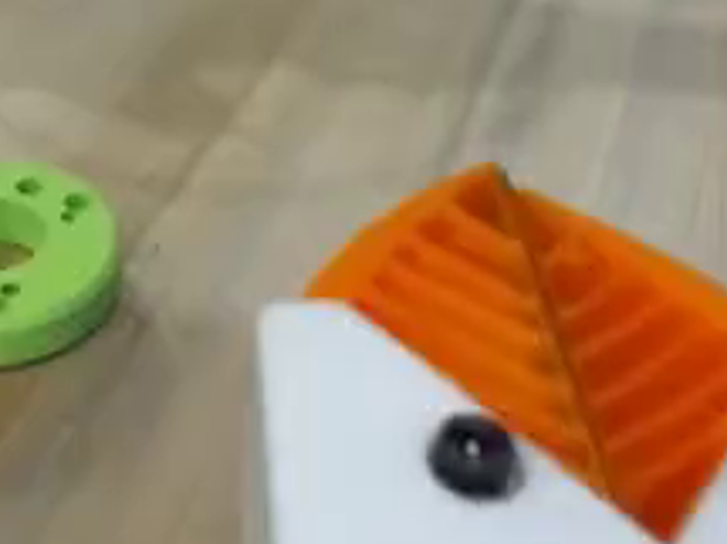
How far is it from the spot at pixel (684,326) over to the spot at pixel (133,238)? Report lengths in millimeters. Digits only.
316
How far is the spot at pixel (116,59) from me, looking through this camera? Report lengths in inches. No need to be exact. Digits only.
21
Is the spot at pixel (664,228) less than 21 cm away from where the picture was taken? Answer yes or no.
no
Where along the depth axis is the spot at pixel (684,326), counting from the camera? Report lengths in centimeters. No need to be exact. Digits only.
14
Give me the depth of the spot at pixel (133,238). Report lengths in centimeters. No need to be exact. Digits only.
44
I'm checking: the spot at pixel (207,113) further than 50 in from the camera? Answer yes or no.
no
